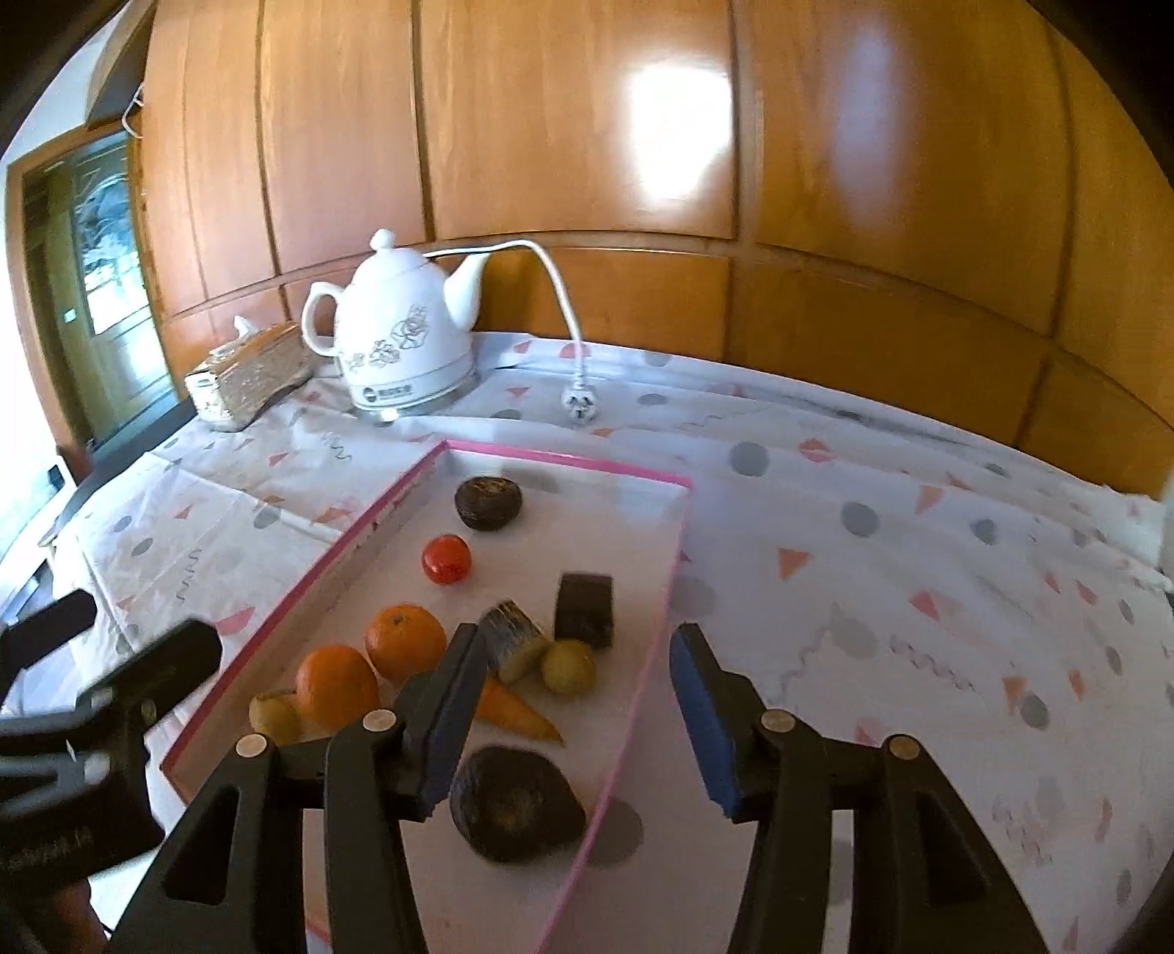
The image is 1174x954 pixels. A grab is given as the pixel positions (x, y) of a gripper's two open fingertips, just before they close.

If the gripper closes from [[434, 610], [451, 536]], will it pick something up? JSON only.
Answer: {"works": true}

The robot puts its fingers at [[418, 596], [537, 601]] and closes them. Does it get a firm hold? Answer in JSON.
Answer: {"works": false, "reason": "misses"}

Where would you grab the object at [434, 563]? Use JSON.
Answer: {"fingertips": [[401, 603], [492, 539]]}

